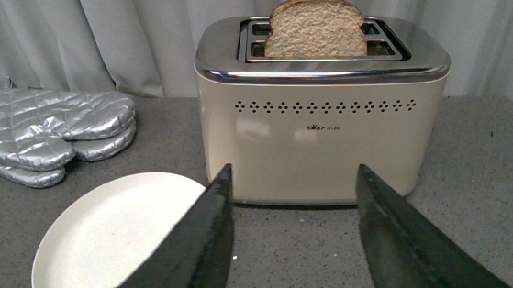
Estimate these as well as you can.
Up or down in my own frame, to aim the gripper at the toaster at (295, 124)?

down

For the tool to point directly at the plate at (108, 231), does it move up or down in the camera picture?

down

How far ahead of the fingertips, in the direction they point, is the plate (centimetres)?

18.7 cm

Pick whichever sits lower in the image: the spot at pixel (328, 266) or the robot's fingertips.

the spot at pixel (328, 266)

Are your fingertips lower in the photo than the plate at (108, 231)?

no

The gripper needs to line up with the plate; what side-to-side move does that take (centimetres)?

16.9 cm to the left

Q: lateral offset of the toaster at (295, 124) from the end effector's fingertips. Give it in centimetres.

2.7 cm to the right

